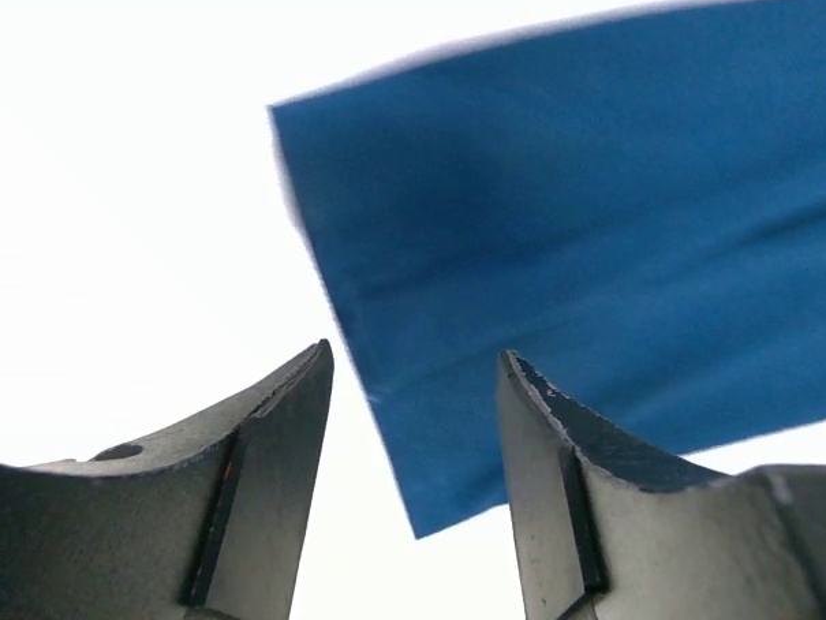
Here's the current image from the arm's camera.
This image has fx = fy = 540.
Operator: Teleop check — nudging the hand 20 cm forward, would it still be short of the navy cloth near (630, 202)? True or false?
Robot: false
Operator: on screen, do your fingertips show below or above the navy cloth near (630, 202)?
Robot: below
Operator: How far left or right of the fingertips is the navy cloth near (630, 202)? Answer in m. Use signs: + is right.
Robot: +0.079
